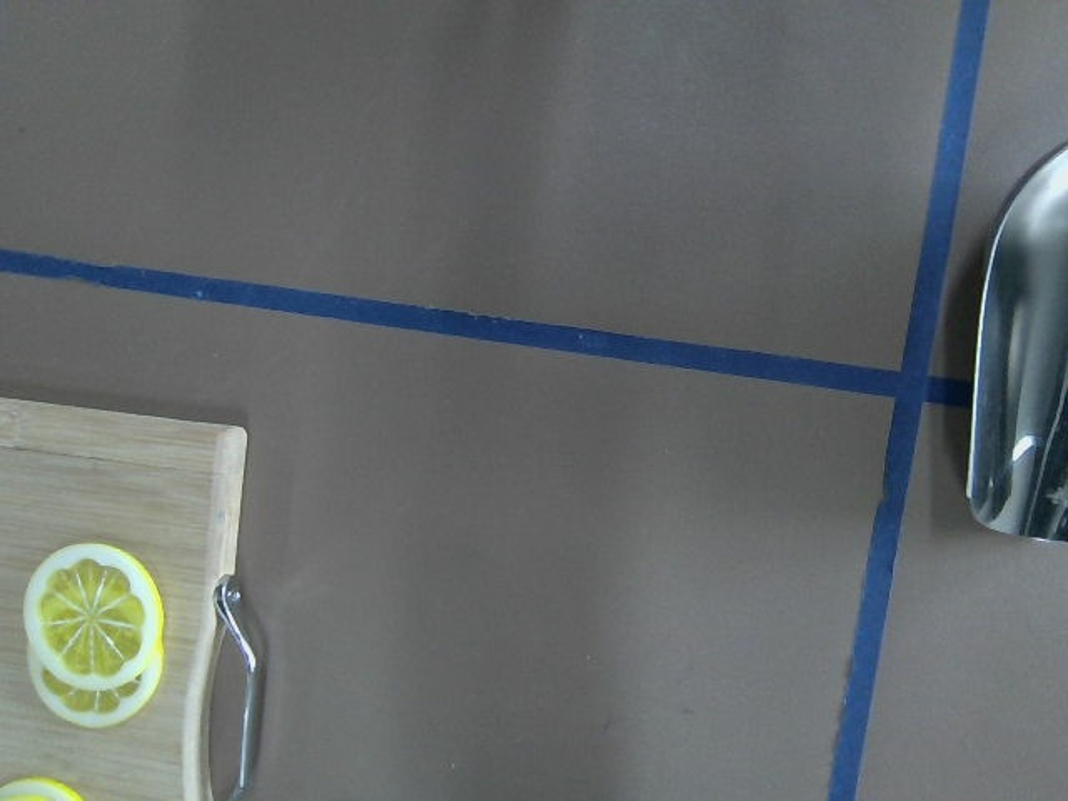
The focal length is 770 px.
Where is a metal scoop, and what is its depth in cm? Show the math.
Pixel: (1020, 367)
Edge pixels: (1017, 184), (1017, 534)
Size in pixels = 534 - 184 = 350 px
Actual size ≈ 12.3 cm
Distance from the camera = focal length · actual size / size in pixels = 770 · 12.3 / 350 = 27.1 cm
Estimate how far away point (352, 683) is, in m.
0.315
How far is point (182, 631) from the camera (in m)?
0.304
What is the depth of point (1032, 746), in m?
0.284
